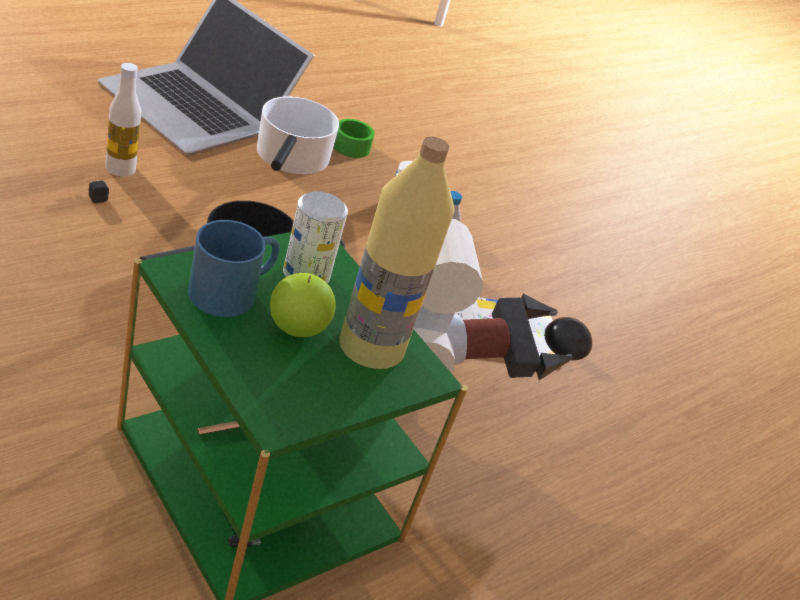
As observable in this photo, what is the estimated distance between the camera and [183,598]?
4.284ft

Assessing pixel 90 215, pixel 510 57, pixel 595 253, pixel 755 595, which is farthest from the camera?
pixel 510 57

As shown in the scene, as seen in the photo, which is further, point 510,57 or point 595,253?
point 510,57

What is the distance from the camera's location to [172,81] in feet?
7.512

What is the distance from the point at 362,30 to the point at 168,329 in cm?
141.0

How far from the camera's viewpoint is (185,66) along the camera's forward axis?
2.349 m

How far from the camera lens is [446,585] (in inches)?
56.17

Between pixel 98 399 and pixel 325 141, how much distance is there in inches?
32.89

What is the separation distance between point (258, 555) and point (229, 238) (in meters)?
0.446

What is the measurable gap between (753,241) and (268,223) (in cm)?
125.3

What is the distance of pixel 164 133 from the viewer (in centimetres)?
211.7

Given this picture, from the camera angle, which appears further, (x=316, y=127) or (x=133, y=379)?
(x=316, y=127)

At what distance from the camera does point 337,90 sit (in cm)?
248.6

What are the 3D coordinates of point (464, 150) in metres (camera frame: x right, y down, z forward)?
(0.159, -0.368, 2.415)

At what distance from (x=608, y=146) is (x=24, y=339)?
1635 millimetres

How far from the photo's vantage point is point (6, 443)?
4.667 ft

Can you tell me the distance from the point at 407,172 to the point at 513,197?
122.7 cm

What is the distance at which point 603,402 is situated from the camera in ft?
5.986

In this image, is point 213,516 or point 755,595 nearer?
point 213,516

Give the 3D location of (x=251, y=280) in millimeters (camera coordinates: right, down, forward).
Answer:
(-187, -25, 1236)

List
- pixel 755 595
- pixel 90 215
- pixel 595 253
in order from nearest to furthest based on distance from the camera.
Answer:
pixel 755 595, pixel 90 215, pixel 595 253

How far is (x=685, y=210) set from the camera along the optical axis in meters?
2.466

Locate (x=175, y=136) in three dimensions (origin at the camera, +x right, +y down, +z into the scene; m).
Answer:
(-0.485, -0.353, 2.119)
